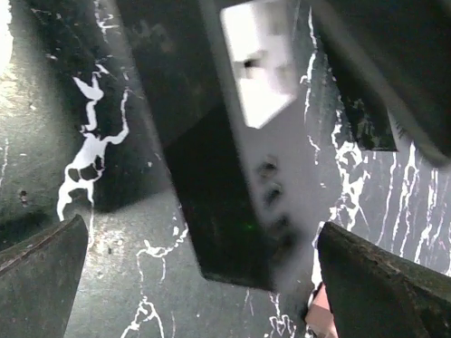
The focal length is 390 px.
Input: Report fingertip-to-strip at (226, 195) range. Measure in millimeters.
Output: 30
